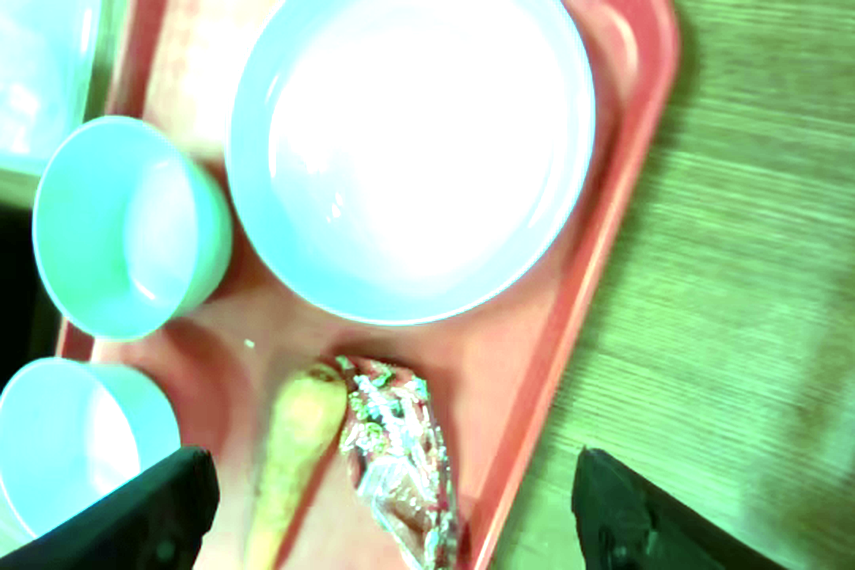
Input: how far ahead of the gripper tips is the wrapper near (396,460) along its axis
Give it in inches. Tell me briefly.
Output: The gripper's remaining advance to be level with the wrapper near (396,460) is 5.2 inches.
